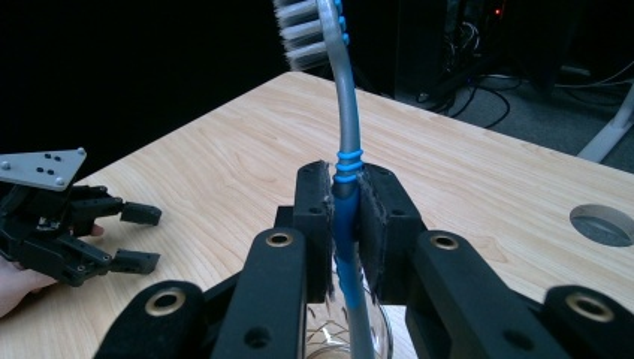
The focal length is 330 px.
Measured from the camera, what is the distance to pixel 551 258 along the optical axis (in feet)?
0.903

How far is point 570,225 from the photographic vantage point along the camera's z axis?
0.296 m

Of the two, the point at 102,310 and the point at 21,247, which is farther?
the point at 102,310

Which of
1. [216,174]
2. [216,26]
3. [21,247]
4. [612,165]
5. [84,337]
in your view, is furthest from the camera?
[612,165]

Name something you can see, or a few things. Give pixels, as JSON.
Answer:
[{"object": "mug", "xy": [325, 338]}, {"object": "toothbrush", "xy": [344, 96]}]

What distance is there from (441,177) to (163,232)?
1.063ft

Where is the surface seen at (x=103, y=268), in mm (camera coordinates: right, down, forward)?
(-194, 81, 294)

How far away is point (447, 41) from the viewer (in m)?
1.559

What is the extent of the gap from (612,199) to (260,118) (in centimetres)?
45.1

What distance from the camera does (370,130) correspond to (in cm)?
45.7

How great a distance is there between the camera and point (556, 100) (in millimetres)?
1558

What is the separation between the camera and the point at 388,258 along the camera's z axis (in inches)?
3.08

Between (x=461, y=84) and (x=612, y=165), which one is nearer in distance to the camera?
(x=612, y=165)

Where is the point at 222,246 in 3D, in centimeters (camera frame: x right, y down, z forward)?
(-10.0, 7.1, 34.5)

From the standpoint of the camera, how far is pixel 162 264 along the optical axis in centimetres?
34.0

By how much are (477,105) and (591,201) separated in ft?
4.892

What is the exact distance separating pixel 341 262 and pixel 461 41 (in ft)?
5.967

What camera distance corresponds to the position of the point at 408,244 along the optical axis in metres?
0.077
